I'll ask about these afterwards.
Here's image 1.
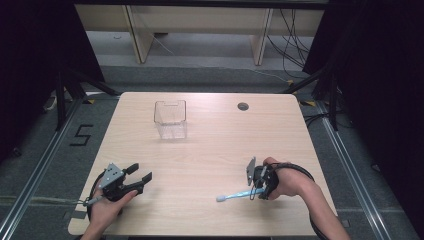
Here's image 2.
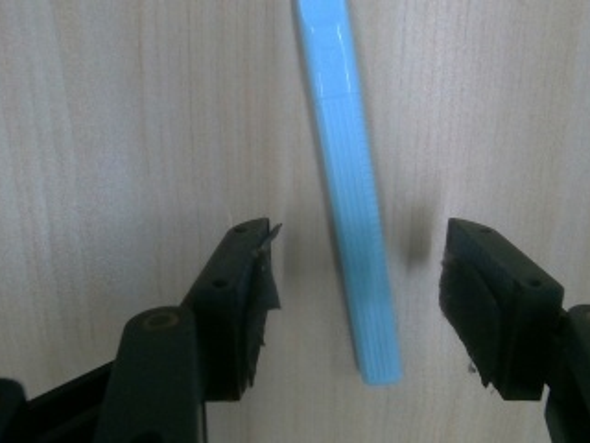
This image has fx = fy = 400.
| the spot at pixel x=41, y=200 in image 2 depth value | 12.1cm |
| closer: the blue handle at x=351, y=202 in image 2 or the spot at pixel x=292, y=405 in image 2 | the blue handle at x=351, y=202 in image 2 |
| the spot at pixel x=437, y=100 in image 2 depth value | 11.1cm |
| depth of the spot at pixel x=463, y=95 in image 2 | 11.1cm |
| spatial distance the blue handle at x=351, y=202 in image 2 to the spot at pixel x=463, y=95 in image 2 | 4.5cm |
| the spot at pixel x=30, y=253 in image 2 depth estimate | 12.6cm |
